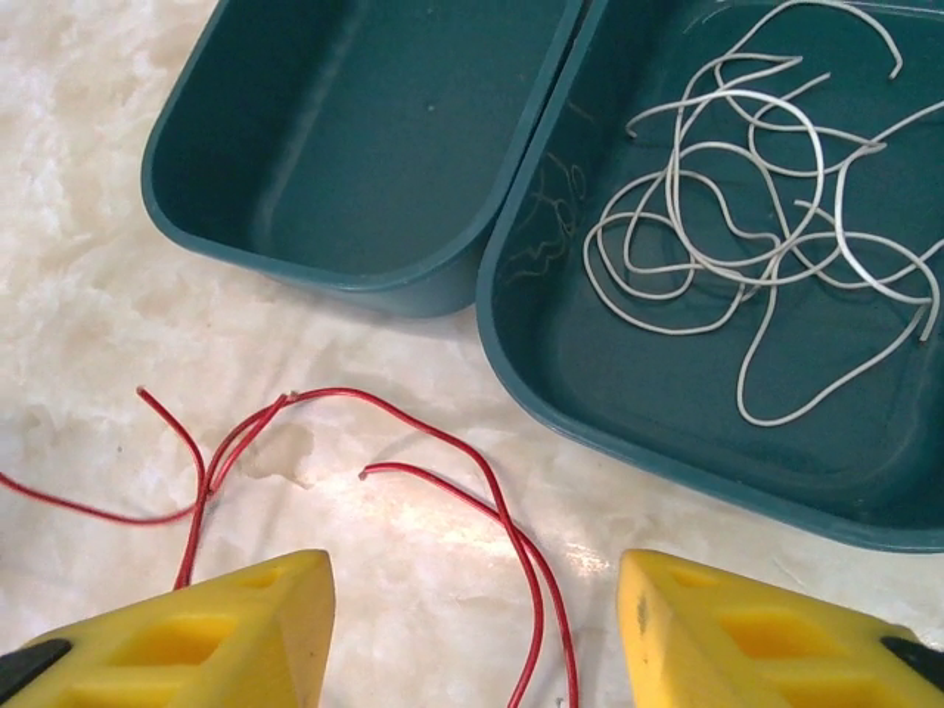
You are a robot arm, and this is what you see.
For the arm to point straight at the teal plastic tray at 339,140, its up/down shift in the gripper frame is 0.044 m up.
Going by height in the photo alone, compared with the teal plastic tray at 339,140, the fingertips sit lower.
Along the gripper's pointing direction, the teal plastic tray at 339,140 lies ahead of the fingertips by 0.251 m.
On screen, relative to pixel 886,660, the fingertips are higher.
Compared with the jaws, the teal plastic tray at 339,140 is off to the left.
